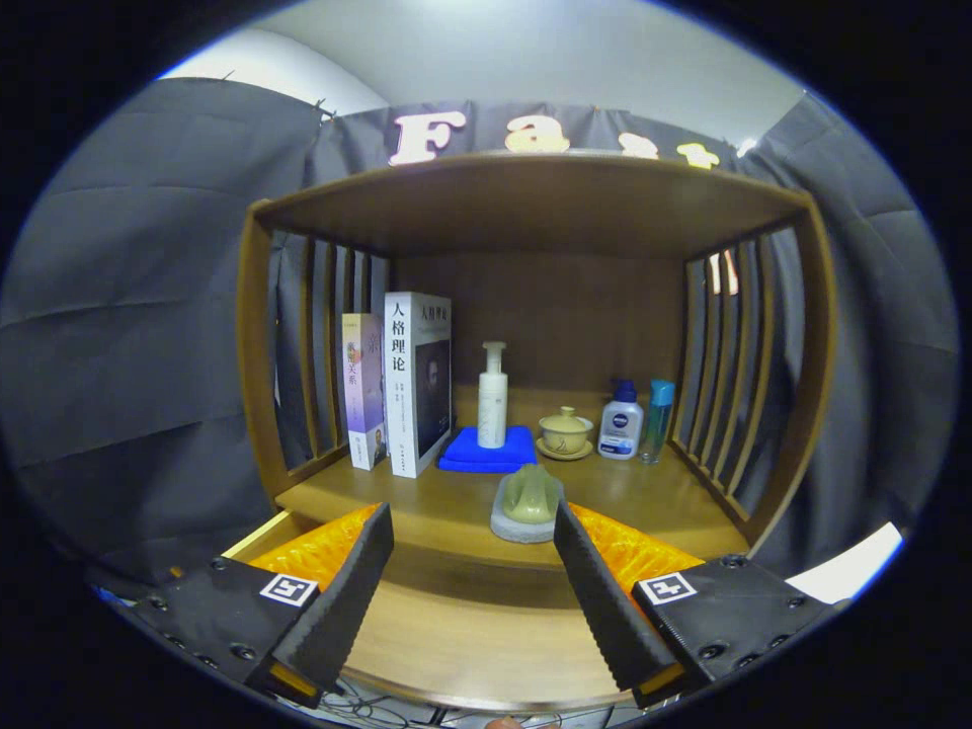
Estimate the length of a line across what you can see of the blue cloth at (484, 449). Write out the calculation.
Actual size ≈ 12.7 cm
Opposite edges: (446, 449), (535, 449)
Apparent size = 535 - 446 = 89 px
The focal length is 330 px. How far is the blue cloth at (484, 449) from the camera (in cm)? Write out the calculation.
Depth = focal length · actual size / apparent size = 330 · 12.7 / 89 = 47.1 cm
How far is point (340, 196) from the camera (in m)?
0.246
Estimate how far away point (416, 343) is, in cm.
40.3
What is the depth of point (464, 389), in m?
0.592
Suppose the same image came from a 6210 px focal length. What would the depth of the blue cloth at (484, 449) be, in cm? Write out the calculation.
Depth = focal length · actual size / apparent size = 6210 · 12.7 / 89 = 886.1 cm
